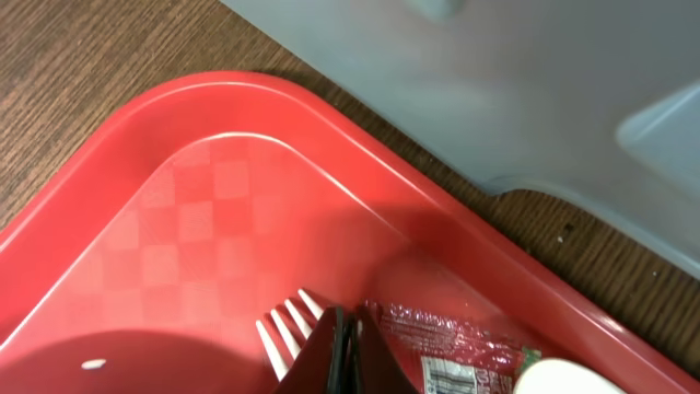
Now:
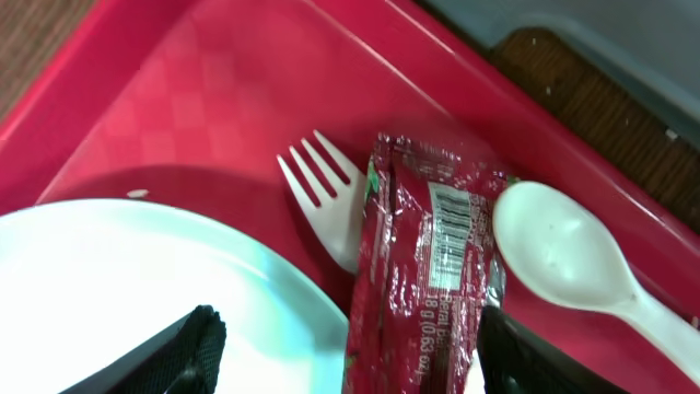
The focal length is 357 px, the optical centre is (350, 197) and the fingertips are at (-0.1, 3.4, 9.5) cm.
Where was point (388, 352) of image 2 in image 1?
out of view
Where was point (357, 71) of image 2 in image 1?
[345, 223]
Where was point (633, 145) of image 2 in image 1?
[667, 299]
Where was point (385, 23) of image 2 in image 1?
[374, 174]
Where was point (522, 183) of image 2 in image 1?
[547, 360]
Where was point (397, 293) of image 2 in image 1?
out of view
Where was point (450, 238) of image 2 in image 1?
out of view
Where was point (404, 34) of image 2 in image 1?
[394, 189]
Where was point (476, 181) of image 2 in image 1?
[484, 354]
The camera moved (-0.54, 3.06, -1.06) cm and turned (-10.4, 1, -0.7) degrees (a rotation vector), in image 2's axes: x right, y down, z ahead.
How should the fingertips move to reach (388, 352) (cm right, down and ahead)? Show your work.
In image 1: out of view, so can't triangulate
Depth by eye ≈ 9.8 cm
Right of the camera = (x - centre x) × depth / focal length = (388 - 350) × 9.8 / 357 = 1.0 cm
Down from the camera = (y - centre y) × depth / focal length = (352 - 197) × 9.8 / 357 = 4.3 cm
From the fingertips = (right, down, depth) - fingertips = (1.0, 4.3, 9.8) - (-0.1, 3.4, 9.5) = (1.1, 0.9, 0.3) cm
Between the fingers? yes
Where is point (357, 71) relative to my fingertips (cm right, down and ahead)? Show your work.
In image 1: (345, 223)
Lens distortion: small
Corrected for the turn = (345, 223) rotated by (10.4, -1, 0.7) degrees = (339, 158)
Shift in y = 158 - 71 = 87 px
Pixels from centre = 158 - 197 = -39 px
Depth = (focal length × move down - pixels from centre × move ahead) / shift = (357 × 3.06 - (-39) × (-1.06)) / 87 = (1092.42 - 41.34) / 87 = 1051.08 / 87 = 12.1 cm
Right of the camera = (x - centre x) × depth / focal length = (357 - 350) × 12.1 / 357 = 0.2 cm
Down from the camera = (y - centre y) × depth / focal length = (71 - 197) × 12.1 / 357 = -4.3 cm
From the fingertips = (right, down, depth) - fingertips = (0.2, -4.3, 12.1) - (-0.1, 3.4, 9.5) = (0.3, -7.7, 2.6) cm
Between the fingers? no
